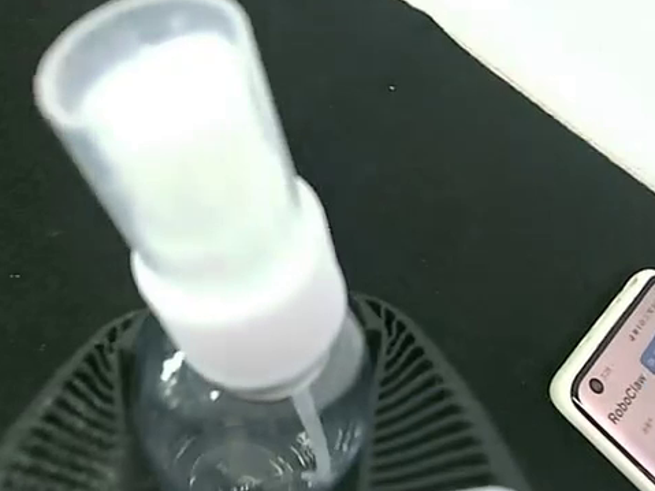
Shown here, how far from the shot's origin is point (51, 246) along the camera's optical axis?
186mm

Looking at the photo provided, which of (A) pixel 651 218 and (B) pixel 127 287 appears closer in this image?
(B) pixel 127 287

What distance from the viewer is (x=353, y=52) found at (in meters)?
0.276

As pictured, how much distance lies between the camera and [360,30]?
0.285 meters

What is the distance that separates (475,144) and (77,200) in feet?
0.531

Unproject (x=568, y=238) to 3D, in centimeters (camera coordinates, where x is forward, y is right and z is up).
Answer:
(25.4, 9.5, 0.3)

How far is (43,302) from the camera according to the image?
6.96 inches

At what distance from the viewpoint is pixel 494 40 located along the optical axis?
310 mm

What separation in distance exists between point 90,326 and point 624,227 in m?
0.213

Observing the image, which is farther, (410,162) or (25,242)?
(410,162)

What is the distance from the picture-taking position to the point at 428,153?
0.844 ft

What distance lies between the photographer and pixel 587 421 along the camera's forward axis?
0.206 m

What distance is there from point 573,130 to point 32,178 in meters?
0.235

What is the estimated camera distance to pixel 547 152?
10.87 inches

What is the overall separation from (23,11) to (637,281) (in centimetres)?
25.4

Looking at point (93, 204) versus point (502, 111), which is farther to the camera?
point (502, 111)

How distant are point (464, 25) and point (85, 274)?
0.734 ft

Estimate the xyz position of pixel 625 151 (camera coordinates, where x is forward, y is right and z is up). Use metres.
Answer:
(0.297, 0.136, 0.043)

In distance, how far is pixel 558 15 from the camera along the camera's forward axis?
0.953 feet

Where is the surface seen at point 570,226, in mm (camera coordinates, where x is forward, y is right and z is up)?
(258, 97, 8)
